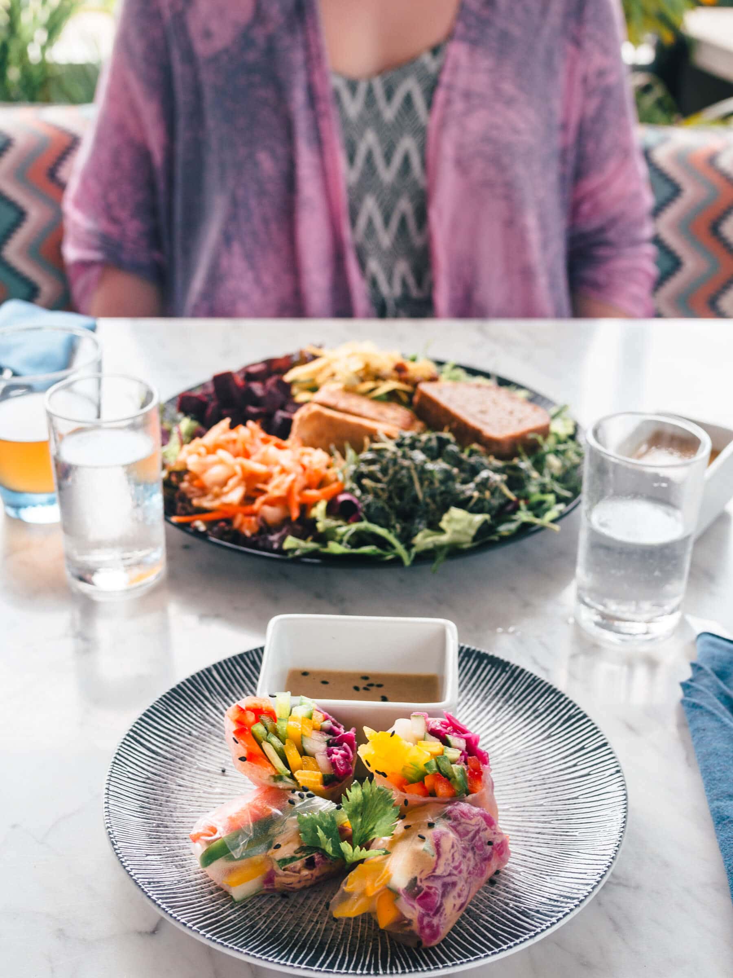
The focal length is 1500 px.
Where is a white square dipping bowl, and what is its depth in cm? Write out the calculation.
Position in the image: (363, 655)
Edges: (265, 651), (457, 667)
Span in the image = sqrt((457 - 265)^2 + (667 - 651)^2) = 193 px
Real span: about 10.4 cm
Distance = focal length * real span / span in the image = 1500 * 10.4 / 193 = 80.8 cm
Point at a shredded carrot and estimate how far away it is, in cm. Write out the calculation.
Position in the image: (253, 476)
Edges: (173, 467), (341, 482)
Span in the image = sqrt((341 - 173)^2 + (482 - 467)^2) = 169 px
Real span: about 11.2 cm
Distance = focal length * real span / span in the image = 1500 * 11.2 / 169 = 99.4 cm
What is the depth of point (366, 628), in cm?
81.5
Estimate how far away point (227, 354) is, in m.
1.285
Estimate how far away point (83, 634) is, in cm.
90.8
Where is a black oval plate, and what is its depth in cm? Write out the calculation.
Position in the image: (362, 560)
Edges: (171, 524), (579, 495)
Span in the image = sqrt((579 - 171)^2 + (524 - 495)^2) = 409 px
Real span: about 26.0 cm
Distance = focal length * real span / span in the image = 1500 * 26.0 / 409 = 95.4 cm
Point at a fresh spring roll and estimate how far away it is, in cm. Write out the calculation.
Position in the image: (426, 873)
Edges: (334, 915), (494, 824)
Span in the image = sqrt((494 - 334)^2 + (915 - 824)^2) = 184 px
Real span: about 8.5 cm
Distance = focal length * real span / span in the image = 1500 * 8.5 / 184 = 69.3 cm
